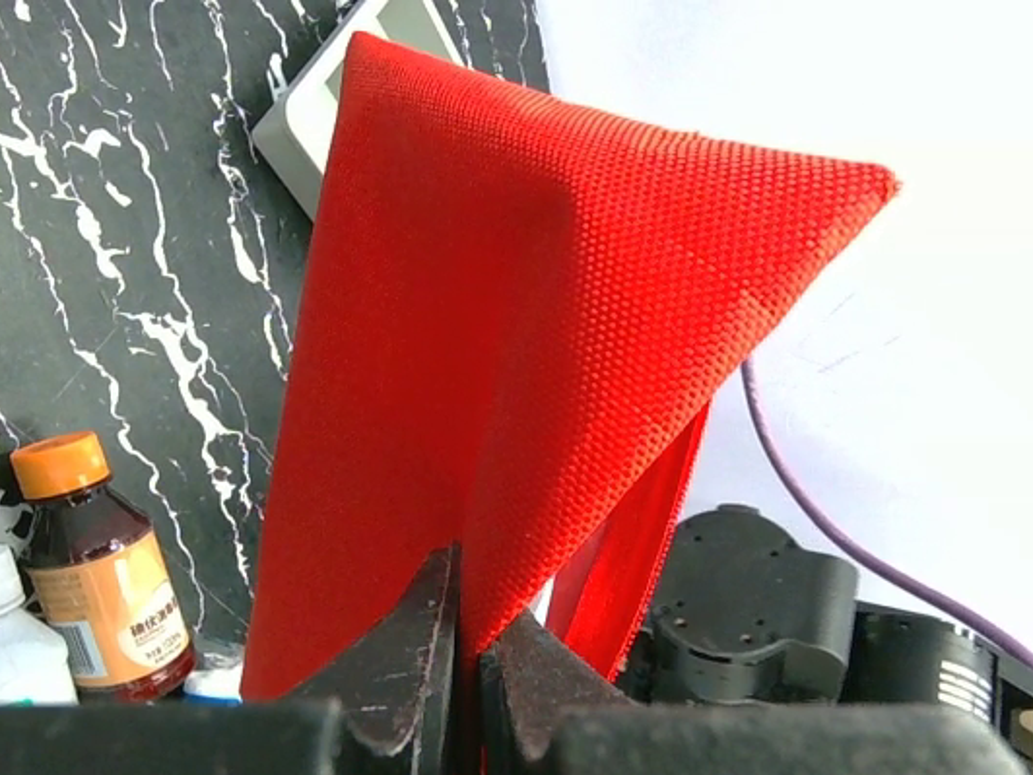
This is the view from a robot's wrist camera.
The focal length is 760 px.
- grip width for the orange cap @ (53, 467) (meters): 0.019
